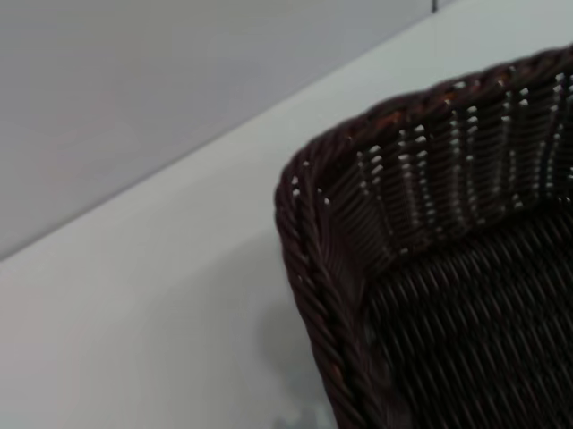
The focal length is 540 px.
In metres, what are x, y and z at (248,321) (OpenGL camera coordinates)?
(-0.019, -0.063, -0.330)

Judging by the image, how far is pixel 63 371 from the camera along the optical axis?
0.332m

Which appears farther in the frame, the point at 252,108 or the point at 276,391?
the point at 252,108

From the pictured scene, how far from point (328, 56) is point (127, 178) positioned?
0.556ft

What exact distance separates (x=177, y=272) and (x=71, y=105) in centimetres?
12.0

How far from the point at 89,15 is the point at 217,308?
18.0cm

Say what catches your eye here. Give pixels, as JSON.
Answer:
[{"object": "basket", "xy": [429, 268]}]

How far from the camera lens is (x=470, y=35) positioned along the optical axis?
404mm

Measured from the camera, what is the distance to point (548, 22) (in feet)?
1.317

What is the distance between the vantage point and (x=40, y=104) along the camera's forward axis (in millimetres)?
307

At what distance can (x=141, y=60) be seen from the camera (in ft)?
1.057

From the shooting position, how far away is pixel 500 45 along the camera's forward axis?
39.7cm

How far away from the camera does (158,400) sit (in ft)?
1.024

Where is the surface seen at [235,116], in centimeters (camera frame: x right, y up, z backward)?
(-3.3, 7.3, -39.5)

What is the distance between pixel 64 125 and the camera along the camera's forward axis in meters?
0.326

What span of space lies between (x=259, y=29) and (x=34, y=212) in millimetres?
189
